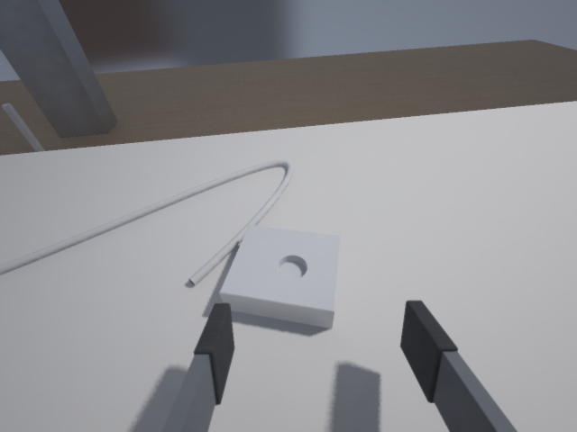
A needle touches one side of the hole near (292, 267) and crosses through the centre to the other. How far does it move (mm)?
17 mm
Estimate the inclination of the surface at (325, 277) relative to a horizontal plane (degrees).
0°
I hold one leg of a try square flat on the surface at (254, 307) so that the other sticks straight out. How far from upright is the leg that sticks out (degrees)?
90°
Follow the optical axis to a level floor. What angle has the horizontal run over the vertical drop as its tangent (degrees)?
47°
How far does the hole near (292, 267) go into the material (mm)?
6 mm
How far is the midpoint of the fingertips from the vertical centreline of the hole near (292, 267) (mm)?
42 mm
